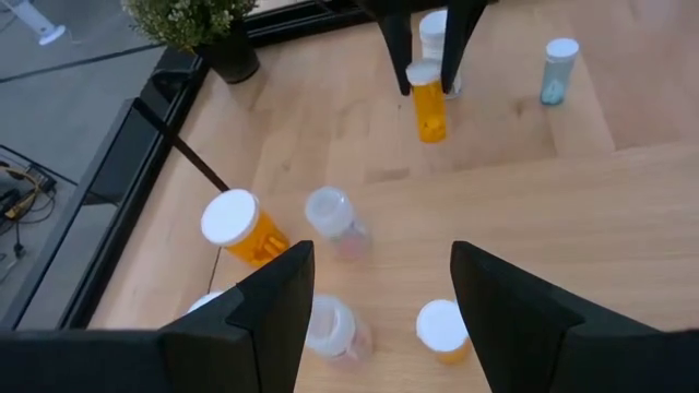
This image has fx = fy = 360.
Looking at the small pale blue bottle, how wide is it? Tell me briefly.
24 millimeters or so.
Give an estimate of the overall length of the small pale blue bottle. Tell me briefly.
Approximately 65 millimeters.
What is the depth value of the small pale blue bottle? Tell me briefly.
Maybe 315 millimeters.
